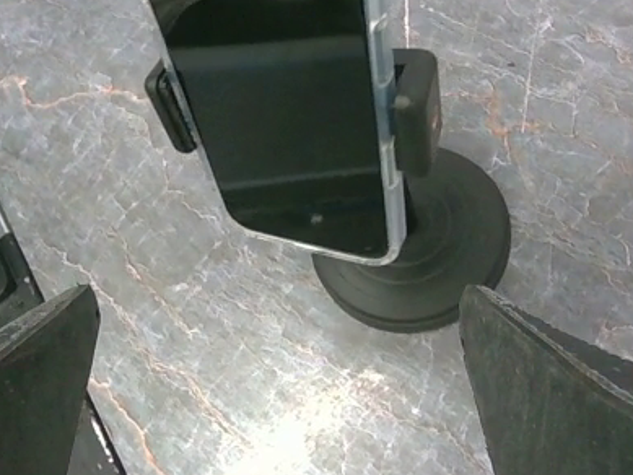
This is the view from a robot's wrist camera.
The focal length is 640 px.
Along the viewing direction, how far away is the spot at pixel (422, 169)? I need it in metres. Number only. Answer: 0.196
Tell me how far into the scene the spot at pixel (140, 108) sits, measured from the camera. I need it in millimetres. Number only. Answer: 478
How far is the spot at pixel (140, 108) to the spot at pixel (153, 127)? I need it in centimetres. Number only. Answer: 2.5
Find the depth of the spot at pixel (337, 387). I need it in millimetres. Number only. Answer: 351
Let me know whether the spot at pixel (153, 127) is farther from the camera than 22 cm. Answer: yes
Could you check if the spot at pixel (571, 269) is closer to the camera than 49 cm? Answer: yes
